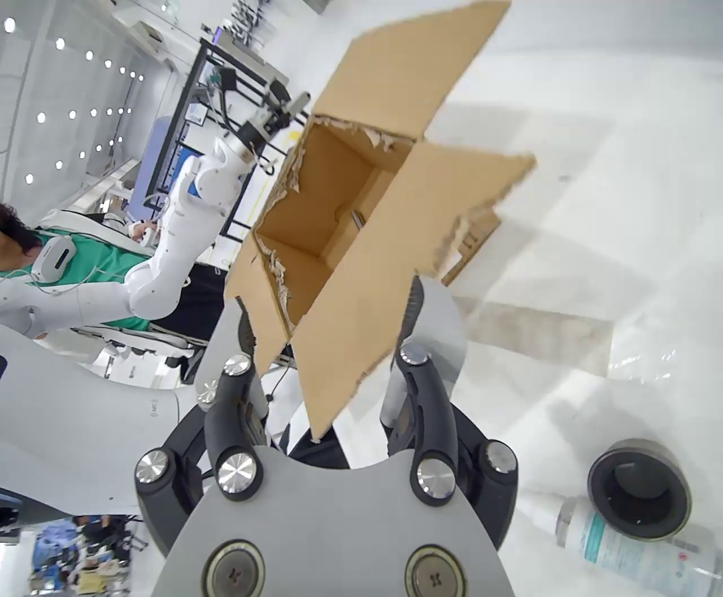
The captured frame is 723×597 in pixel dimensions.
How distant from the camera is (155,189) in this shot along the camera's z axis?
4.301ft

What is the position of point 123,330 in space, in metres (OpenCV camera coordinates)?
(-0.680, 0.124, 0.806)

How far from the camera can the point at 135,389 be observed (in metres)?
0.47

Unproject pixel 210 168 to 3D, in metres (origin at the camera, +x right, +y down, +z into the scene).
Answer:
(-0.263, -0.230, 0.511)

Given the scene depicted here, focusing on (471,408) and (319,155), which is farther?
(319,155)

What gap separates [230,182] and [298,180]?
144 millimetres

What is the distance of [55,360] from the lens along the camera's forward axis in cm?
39.4

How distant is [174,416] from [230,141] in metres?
0.52

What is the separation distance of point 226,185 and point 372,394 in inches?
18.88

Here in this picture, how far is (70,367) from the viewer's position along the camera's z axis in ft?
1.35

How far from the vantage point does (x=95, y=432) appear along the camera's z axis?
383 mm

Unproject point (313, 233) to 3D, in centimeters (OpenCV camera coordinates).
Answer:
(-7.9, -12.1, 59.0)

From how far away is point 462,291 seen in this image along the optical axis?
1.115 feet

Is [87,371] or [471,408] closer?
[471,408]

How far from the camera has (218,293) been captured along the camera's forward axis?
1.07 meters

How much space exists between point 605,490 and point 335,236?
1.806 ft

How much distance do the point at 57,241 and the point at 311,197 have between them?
2.675 ft

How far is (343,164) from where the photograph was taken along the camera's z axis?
526 millimetres

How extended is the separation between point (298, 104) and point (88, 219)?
85.7 cm

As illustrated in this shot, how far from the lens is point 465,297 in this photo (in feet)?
1.10
